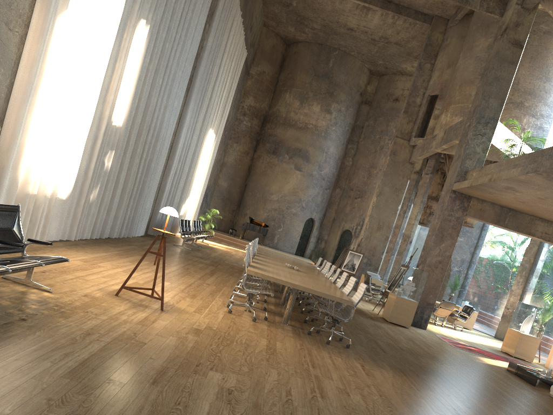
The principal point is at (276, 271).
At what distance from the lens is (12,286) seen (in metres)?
5.05

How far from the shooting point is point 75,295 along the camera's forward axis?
18.0 feet

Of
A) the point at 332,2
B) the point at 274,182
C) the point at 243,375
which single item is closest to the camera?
the point at 243,375

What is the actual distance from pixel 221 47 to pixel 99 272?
470 inches

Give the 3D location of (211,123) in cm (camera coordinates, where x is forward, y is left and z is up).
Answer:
(1857, 255, 580)

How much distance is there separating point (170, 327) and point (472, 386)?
4.91m

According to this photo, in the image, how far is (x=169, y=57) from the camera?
1119cm

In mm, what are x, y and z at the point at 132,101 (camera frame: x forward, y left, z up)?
(9586, 2918, 3440)

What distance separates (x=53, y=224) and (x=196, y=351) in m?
4.55

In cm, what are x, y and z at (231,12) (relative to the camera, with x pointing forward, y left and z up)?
(1619, 152, 883)

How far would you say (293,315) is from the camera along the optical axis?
8746mm

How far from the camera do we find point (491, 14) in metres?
13.0

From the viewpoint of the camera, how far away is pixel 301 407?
4186 millimetres

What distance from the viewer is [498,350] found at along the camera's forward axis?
45.5ft

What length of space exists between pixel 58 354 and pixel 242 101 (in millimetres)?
24294

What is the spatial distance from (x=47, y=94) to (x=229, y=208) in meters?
20.6

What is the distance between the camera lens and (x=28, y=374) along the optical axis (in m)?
3.19

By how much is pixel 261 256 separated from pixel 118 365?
652 cm

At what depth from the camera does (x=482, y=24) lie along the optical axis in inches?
642

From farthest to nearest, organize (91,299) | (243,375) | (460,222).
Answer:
(460,222), (91,299), (243,375)

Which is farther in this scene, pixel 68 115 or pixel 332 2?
pixel 332 2

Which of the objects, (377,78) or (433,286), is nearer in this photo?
(433,286)

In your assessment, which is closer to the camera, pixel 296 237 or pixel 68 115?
pixel 68 115
